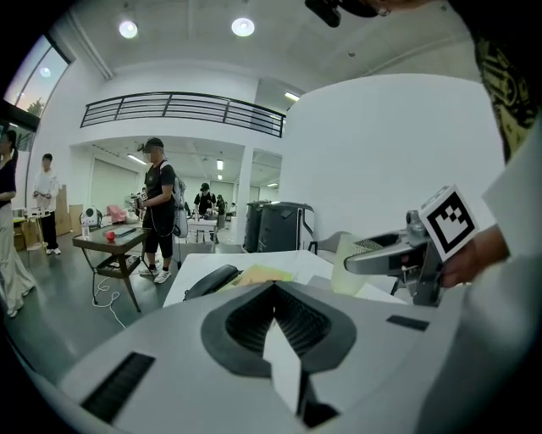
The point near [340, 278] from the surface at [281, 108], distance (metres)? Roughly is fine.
5.3
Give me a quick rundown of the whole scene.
It's a wide fisheye view of a bright, white-walled indoor space with a railed balcony above. A gripper is in the foreground over a white table, and a hand at right holds another gripper with a black and white tag. Several people stand in the background, one in dark clothes next to a small table.
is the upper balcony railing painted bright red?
No, the balcony railing is black.
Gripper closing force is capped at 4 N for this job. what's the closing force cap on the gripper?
The closing force is capped at 4 N.
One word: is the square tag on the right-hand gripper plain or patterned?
Patterned
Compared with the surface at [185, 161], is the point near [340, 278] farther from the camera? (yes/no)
no
